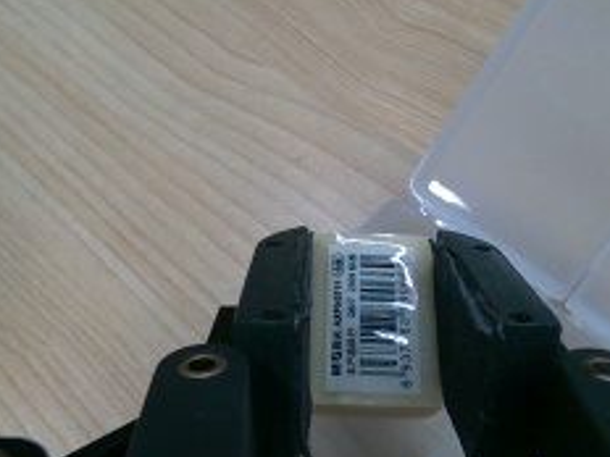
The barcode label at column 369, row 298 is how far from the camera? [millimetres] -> about 92 mm
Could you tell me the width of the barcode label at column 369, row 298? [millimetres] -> about 14 mm
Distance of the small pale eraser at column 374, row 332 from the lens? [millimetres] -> about 90 mm
